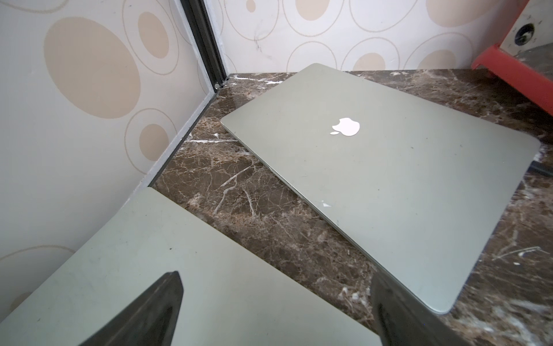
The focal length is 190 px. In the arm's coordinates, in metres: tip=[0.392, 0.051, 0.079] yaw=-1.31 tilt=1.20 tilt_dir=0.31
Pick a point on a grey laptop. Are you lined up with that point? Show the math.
Grey laptop: at (409, 173)
Spot straight below the gripper: (284, 305)
Offset right in the image ≈ 0.128 m
Offset up in the image ≈ 0.099 m
Image right, in the arm's axes = (cos(yaw), sin(yaw)) = (cos(-1.31), sin(-1.31)) = (0.258, -0.966)
Image up, in the arm's axes = (-sin(yaw), cos(yaw)) = (0.966, 0.258)
Move = offset right · image right + offset up · image up = 0.128 · (0.258, -0.966) + 0.099 · (0.966, 0.258) = (0.129, -0.098) m
New position = tip + move = (0.392, 0.051) + (0.129, -0.098) = (0.521, -0.047) m
Length of the move = √(0.129² + (-0.098)²) = 0.162 m
Lined up (within 0.02 m)? 0.162 ≥ 0.02, so no
